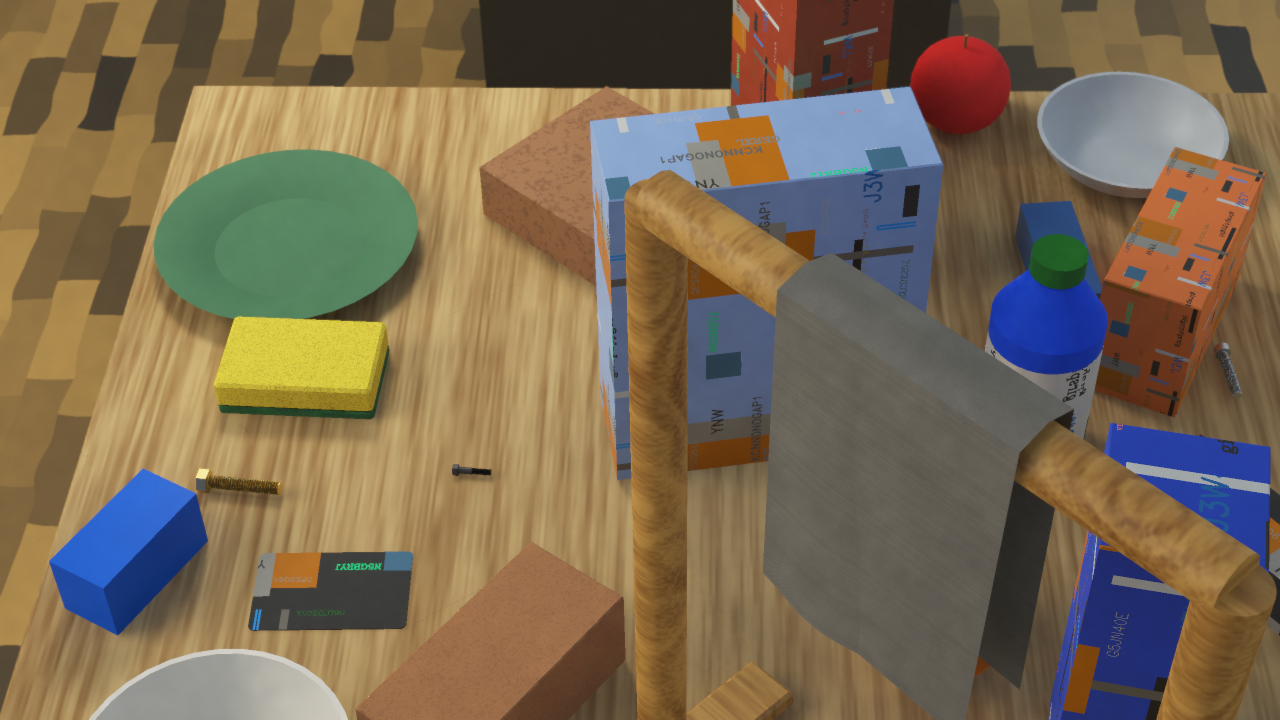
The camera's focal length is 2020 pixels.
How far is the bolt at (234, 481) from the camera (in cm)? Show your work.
True size: about 4.9 cm
Endpoints: (195, 480), (281, 483)
Apparent size = sqrt((281 - 195)^2 + (483 - 480)^2) = 86 px
Distance from the camera = focal length * true size / apparent size = 2020 * 4.9 / 86 = 115.1 cm
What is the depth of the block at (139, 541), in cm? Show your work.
True size: about 8.9 cm
Endpoints: (71, 610), (190, 491)
Apparent size = sqrt((190 - 71)^2 + (610 - 491)^2) = 168 px
Distance from the camera = focal length * true size / apparent size = 2020 * 8.9 / 168 = 107.0 cm
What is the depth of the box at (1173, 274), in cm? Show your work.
True size: about 16.0 cm
Endpoints: (1117, 397), (1225, 162)
Apparent size = sqrt((1225 - 1117)^2 + (397 - 162)^2) = 259 px
Distance from the camera = focal length * true size / apparent size = 2020 * 16.0 / 259 = 124.8 cm
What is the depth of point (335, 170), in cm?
135.4
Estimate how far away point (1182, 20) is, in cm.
295.6
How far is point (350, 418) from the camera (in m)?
1.206
